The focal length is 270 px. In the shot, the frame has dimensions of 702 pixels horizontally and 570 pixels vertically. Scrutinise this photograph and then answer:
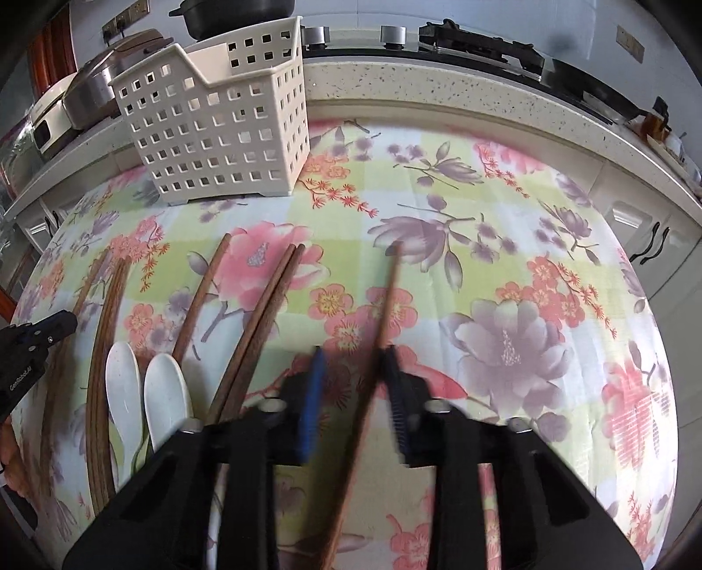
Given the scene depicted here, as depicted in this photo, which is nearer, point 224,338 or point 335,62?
point 224,338

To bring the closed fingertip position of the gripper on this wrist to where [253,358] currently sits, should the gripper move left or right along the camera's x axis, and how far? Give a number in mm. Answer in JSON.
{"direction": "left", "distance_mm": 53}

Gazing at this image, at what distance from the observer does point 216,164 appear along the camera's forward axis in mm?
182

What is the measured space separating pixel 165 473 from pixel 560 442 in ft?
0.574

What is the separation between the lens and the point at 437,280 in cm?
15.9

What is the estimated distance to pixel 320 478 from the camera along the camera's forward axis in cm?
9.9

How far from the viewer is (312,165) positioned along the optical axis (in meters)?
0.239

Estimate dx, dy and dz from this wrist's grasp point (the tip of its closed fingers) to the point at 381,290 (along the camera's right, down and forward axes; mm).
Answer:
(15, -36, 26)

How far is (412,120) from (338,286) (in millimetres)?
209

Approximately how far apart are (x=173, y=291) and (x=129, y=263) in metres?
0.073

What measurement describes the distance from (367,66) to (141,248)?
0.854ft

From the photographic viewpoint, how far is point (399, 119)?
0.242 meters

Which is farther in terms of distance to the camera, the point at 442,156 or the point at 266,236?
the point at 442,156

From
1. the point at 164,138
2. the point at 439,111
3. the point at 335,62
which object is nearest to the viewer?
the point at 164,138

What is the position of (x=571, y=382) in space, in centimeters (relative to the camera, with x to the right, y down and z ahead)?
(13.1, 5.5, 11.5)

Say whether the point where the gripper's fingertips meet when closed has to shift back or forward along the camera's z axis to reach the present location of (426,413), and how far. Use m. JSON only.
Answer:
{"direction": "back", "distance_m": 0.054}

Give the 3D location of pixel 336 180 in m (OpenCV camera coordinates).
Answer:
(-0.014, -0.095, 0.221)

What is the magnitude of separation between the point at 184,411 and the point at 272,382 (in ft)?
0.155

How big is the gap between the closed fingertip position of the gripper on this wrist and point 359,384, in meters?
0.010

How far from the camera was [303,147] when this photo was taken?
0.218m

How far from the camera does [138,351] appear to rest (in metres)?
0.132

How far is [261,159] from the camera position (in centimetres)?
17.8

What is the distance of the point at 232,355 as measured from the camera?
0.132 meters

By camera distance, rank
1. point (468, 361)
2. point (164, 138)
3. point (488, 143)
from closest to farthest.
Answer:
point (468, 361), point (164, 138), point (488, 143)

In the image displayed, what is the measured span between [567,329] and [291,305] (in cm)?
17.8

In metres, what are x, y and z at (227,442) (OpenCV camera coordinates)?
(-0.038, 0.047, 0.067)

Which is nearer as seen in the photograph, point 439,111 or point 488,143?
point 439,111
